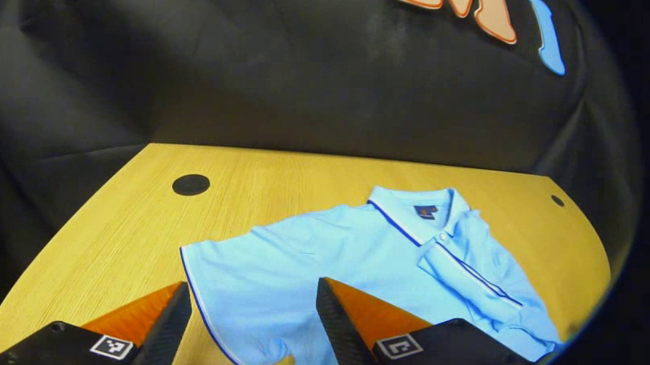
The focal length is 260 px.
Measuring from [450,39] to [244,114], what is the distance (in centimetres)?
39.5

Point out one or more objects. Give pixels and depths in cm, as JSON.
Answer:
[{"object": "dark-trimmed collar", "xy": [414, 207], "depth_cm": 34.7}]

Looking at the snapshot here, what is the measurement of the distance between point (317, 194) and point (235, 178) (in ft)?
0.39

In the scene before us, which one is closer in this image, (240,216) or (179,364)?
(179,364)

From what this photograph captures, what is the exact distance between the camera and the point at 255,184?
0.34 meters

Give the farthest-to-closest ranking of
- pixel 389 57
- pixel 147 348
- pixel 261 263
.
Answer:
pixel 389 57 → pixel 261 263 → pixel 147 348

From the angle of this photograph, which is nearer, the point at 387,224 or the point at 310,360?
the point at 310,360

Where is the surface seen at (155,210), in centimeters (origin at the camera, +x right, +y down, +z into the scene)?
(-19.5, 4.0, 25.0)

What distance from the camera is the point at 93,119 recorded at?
301mm

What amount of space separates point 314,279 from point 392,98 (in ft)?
1.09

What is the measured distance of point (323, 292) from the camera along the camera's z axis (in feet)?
0.46

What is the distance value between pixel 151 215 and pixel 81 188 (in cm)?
32.1

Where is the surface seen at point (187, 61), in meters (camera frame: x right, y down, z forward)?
(-0.195, -0.212, 0.304)

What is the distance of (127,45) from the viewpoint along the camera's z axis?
0.26m

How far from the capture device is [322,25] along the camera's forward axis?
0.31m

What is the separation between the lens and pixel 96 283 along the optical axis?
14.3 centimetres

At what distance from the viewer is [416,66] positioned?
1.209 ft

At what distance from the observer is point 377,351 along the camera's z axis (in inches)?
2.85
